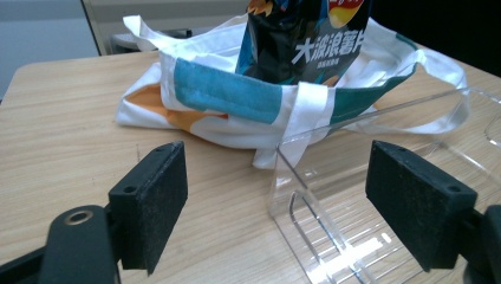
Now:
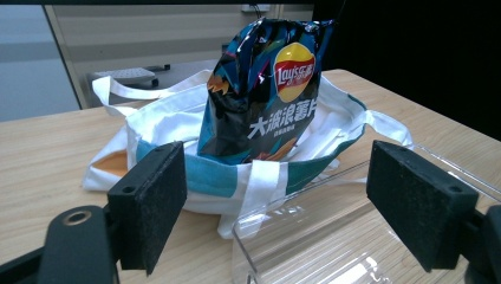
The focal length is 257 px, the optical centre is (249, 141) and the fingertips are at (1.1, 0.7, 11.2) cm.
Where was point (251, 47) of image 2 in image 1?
out of view
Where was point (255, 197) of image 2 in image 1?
[301, 119]
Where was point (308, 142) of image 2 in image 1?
[350, 84]
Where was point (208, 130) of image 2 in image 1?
[246, 61]
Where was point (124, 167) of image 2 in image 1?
[157, 102]
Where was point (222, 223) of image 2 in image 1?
[258, 157]
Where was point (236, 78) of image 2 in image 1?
out of view
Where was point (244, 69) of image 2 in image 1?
out of view
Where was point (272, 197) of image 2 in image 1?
[317, 123]
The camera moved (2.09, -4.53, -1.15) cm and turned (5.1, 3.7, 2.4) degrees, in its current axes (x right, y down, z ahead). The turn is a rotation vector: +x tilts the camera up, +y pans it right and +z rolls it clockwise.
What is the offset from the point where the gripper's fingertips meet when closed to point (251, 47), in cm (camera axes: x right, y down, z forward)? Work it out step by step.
In image 1: out of view, so can't triangulate
Depth by eye: about 20.5 cm
Right of the camera = (x - centre x) * depth / focal length = (251 - 249) * 20.5 / 257 = 0.2 cm
Down from the camera = (y - centre y) * depth / focal length = (47 - 141) * 20.5 / 257 = -7.5 cm
From the fingertips = (right, down, depth) - fingertips = (0.2, -7.5, 20.5) - (1.1, 0.7, 11.2) = (-0.9, -8.2, 9.3) cm
Would the fingertips close on that exact spot? no
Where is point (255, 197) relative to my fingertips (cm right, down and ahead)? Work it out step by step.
In image 1: (301, 119)
Lens distortion: small
With the camera's turn undone = (301, 119) rotated by (-5.1, -3.7, -2.4) degrees = (283, 140)
Parallax in y = 140 - 197 = -57 px
Pixels from centre = 140 - 141 = -1 px
Depth = (focal length * move down - pixels from centre * move ahead) / parallax = (257 * (-4.53) - (-1) * (-1.15)) / (-57) = (-1164.21 - 1.15) / (-57) = -1165.36 / (-57) = 20.4 cm
Right of the camera = (x - centre x) * depth / focal length = (255 - 249) * 20.4 / 257 = 0.5 cm
Down from the camera = (y - centre y) * depth / focal length = (197 - 141) * 20.4 / 257 = 4.4 cm
From the fingertips = (right, down, depth) - fingertips = (0.5, 4.4, 20.4) - (1.1, 0.7, 11.2) = (-0.6, 3.7, 9.2) cm
Would the fingertips close on that exact spot? no
